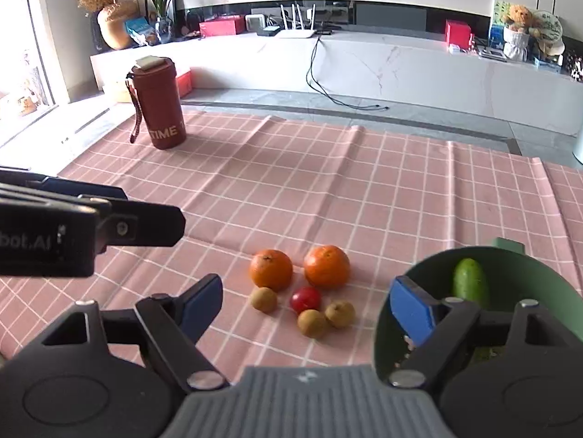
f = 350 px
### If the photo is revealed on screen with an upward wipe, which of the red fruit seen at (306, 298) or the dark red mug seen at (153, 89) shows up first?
the red fruit

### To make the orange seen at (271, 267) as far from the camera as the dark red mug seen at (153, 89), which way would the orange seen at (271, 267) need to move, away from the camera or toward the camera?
away from the camera

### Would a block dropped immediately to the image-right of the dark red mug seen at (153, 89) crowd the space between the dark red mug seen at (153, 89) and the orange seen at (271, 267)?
yes

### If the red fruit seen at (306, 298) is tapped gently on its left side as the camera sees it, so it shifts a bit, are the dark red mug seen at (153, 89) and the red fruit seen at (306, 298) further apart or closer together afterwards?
further apart

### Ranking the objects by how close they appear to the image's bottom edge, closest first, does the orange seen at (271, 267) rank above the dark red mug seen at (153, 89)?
yes

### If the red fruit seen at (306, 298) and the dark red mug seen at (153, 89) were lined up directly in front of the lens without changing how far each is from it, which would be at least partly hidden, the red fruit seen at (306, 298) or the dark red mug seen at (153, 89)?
the dark red mug

